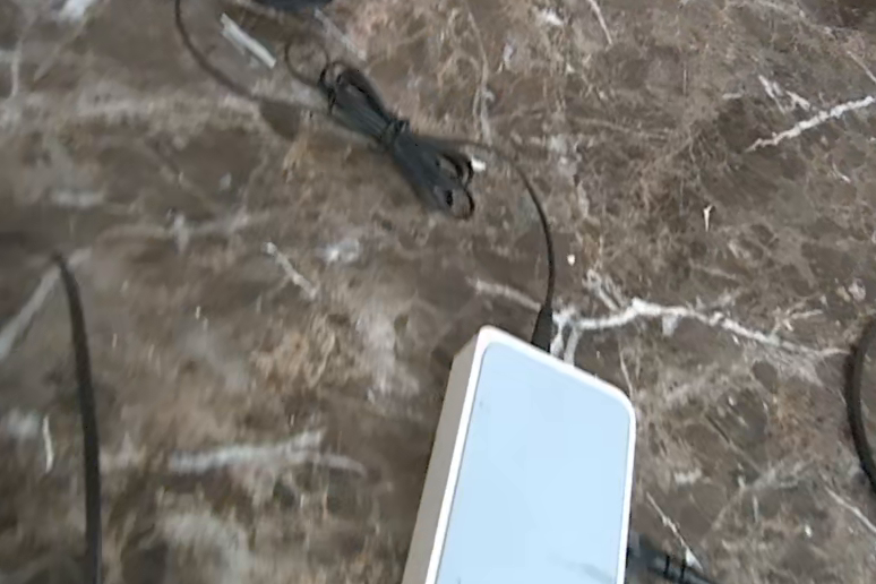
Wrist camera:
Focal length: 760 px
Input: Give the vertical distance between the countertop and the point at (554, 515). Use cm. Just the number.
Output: 2
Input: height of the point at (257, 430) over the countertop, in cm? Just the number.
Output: 0
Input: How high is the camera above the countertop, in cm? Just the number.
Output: 23
